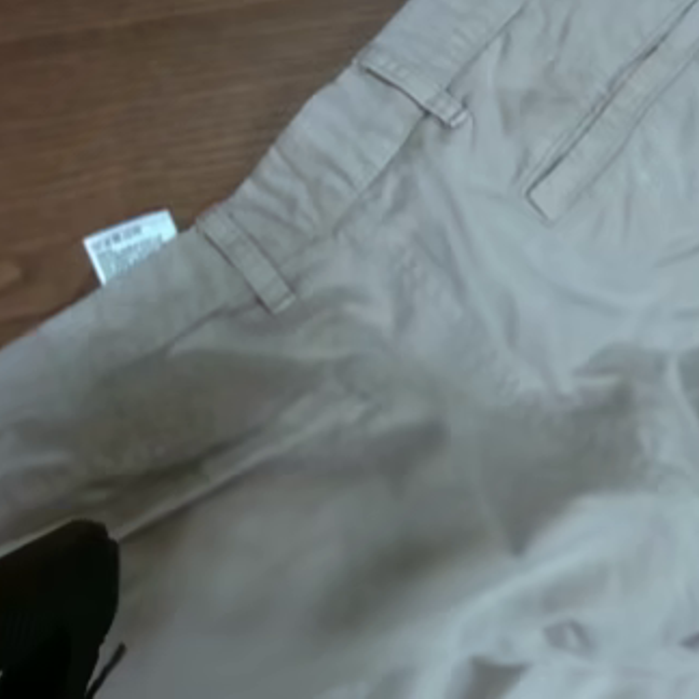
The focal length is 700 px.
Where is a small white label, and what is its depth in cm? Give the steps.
Pixel: (121, 244)
Edges: (91, 262), (172, 222)
Apparent span = √((172 − 91)² + (262 − 222)²) = 90 px
True span ≈ 3.7 cm
Distance = focal length × true span ÷ apparent span = 700 × 3.7 ÷ 90 = 28.8 cm
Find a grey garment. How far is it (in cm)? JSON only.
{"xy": [607, 300], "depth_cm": 33.4}
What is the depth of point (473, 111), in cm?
32.5
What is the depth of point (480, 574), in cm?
31.9
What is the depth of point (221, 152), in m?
0.306
